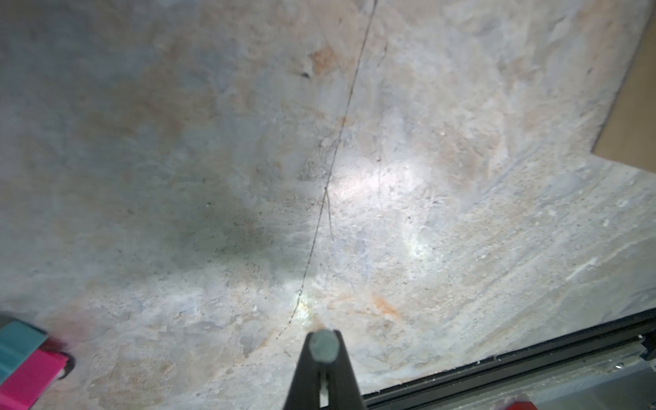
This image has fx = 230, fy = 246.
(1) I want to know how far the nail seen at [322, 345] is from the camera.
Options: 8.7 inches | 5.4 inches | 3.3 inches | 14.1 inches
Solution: 3.3 inches
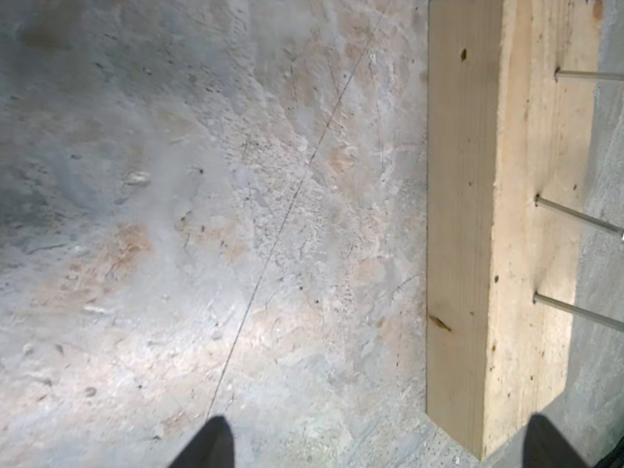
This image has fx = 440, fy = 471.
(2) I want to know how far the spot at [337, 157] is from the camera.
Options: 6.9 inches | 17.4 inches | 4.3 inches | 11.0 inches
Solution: 6.9 inches
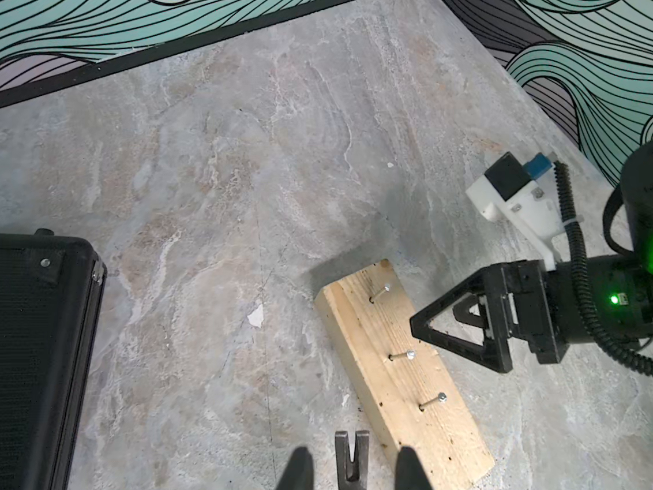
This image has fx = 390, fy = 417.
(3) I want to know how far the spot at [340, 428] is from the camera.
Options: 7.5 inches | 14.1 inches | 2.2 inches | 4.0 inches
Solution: 14.1 inches
